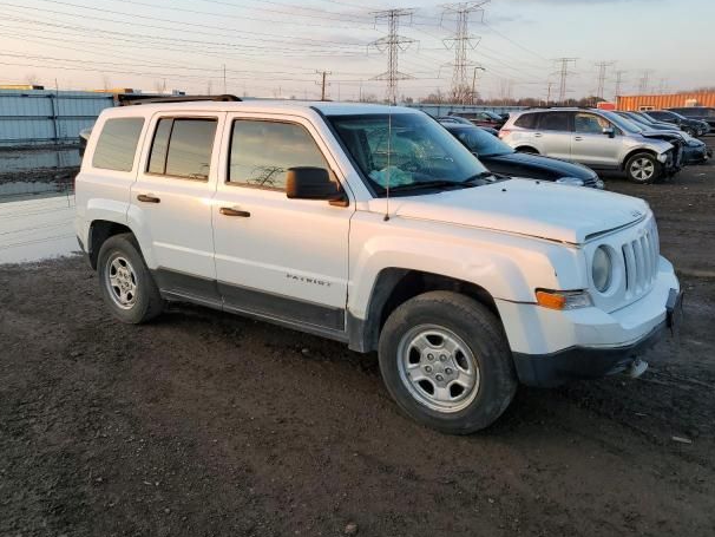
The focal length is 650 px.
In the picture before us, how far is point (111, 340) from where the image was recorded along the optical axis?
5.54 metres

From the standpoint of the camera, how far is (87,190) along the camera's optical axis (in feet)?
19.5

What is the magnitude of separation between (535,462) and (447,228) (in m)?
1.40

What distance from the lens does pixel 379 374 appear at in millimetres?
4826

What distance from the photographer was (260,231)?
4571 mm

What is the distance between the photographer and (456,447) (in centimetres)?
377

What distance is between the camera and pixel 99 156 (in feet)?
19.7

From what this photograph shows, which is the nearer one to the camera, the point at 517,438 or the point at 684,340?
the point at 517,438

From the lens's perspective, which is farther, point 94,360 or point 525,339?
point 94,360

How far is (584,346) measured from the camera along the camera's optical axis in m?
3.41

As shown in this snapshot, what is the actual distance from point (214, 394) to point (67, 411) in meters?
0.94

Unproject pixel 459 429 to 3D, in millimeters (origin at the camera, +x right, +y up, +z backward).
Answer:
(601, -945, -3826)

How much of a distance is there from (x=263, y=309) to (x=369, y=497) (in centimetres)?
185

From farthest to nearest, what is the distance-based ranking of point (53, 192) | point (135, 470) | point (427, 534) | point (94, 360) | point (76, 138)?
point (76, 138) > point (53, 192) > point (94, 360) > point (135, 470) > point (427, 534)

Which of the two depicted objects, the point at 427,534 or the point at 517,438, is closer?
the point at 427,534

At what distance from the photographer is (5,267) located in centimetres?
787

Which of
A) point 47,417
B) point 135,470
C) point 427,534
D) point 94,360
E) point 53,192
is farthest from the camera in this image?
point 53,192

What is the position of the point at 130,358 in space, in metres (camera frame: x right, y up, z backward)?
(-1.81, -0.71, -5.17)

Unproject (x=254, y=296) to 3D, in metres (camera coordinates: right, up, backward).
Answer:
(-0.76, -0.21, -4.77)

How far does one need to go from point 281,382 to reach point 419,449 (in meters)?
1.31

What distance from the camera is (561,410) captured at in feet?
13.8

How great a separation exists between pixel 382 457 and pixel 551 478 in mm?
917

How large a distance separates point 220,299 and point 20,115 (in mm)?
26746
